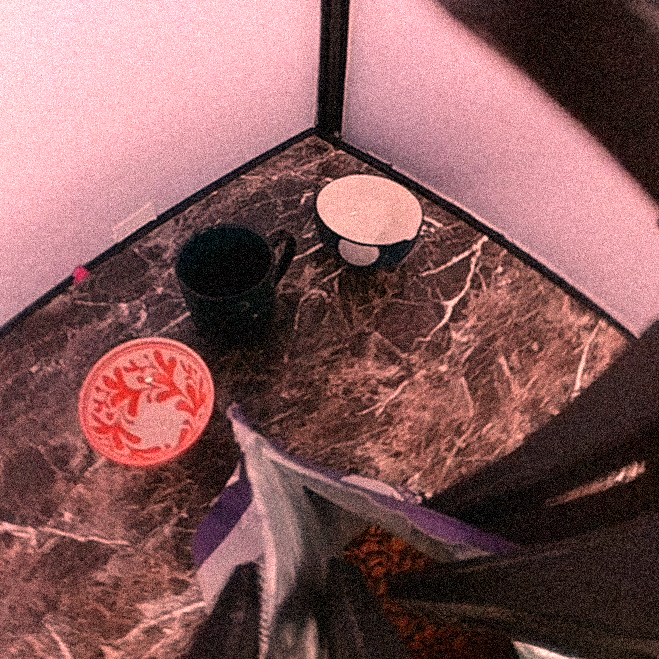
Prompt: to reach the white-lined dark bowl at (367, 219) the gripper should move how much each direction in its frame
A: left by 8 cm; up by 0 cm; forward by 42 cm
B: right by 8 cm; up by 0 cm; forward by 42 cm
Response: B

